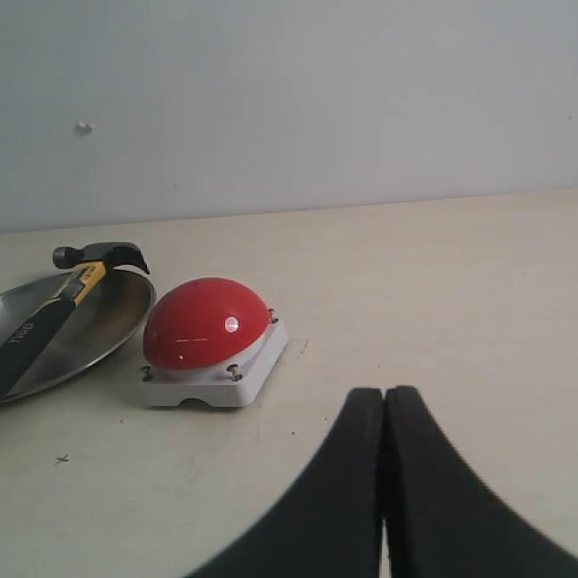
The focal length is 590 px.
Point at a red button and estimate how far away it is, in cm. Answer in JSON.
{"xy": [212, 318], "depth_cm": 41.3}
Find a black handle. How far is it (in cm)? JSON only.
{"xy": [13, 358], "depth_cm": 45.8}
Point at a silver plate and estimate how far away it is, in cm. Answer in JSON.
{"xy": [112, 312], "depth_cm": 56.0}
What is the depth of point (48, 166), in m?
0.743
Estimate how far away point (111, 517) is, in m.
0.353
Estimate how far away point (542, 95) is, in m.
0.627
